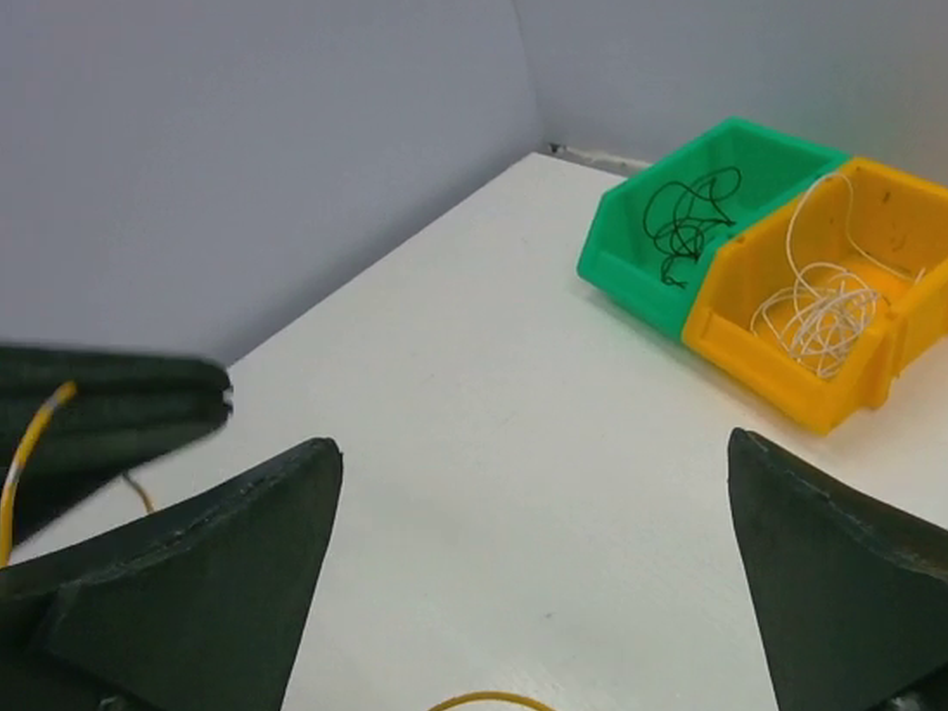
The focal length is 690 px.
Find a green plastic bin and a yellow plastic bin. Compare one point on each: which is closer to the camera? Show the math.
Green plastic bin: at (661, 224), depth ~ 55.5 cm
Yellow plastic bin: at (938, 236), depth ~ 44.8 cm
Depths: 44.8 < 55.5
Answer: yellow plastic bin
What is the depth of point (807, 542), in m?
0.103
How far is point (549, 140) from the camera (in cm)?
81.1
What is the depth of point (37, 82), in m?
0.464
